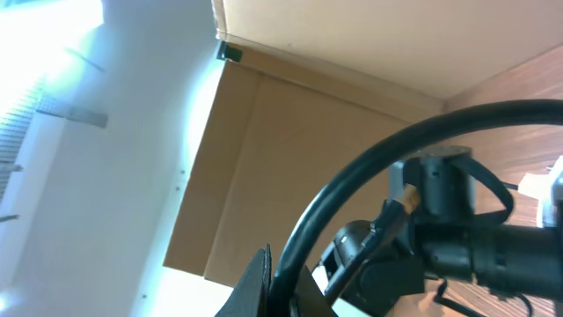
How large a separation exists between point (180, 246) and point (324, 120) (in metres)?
0.65

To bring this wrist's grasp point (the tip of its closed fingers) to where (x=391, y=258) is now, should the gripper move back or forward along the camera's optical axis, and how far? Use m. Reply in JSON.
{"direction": "forward", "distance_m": 0.153}

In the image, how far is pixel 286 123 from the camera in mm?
1005

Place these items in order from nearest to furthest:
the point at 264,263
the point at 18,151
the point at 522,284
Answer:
the point at 264,263, the point at 522,284, the point at 18,151

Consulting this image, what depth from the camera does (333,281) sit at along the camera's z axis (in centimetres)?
24.8

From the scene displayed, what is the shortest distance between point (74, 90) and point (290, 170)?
8.912 feet

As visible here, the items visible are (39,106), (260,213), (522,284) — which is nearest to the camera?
(522,284)

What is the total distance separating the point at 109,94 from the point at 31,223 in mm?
1350

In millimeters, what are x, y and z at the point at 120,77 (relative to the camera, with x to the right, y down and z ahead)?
(-1528, -784, 2745)

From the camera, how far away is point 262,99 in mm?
1015

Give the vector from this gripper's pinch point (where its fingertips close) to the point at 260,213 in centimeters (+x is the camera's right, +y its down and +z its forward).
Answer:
(-6.0, 15.4, 87.5)

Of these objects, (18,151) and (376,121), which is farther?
(18,151)

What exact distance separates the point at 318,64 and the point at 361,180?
985mm

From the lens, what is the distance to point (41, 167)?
259.6cm

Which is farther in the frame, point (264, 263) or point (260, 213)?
point (260, 213)

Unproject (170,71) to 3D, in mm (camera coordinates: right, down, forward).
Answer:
(-1060, -843, 2781)

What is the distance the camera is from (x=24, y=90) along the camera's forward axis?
2.19 m

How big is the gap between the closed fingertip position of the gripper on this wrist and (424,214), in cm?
21.5

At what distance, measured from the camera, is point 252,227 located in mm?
965

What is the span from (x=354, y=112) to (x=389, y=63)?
0.20 m

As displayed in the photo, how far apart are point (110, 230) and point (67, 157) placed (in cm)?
79.5

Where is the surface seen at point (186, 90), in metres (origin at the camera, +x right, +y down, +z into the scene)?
(-0.893, -0.659, 2.775)

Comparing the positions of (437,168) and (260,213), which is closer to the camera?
(437,168)

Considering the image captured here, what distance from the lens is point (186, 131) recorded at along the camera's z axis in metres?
2.73

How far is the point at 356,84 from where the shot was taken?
1011 millimetres

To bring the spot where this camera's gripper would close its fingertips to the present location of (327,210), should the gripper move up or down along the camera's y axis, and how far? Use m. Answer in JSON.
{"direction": "up", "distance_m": 0.021}

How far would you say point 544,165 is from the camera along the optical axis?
550 mm
